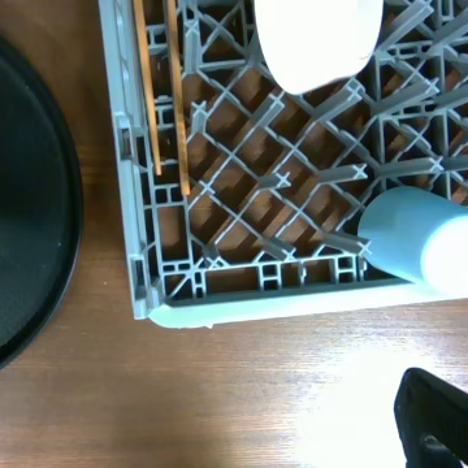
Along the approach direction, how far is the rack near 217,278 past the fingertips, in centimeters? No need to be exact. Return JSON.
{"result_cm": 26}
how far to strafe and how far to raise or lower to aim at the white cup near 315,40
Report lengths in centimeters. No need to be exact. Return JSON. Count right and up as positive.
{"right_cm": 8, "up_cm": 7}
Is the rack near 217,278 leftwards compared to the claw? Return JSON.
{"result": false}
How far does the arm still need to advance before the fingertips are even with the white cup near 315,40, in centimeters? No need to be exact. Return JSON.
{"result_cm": 24}
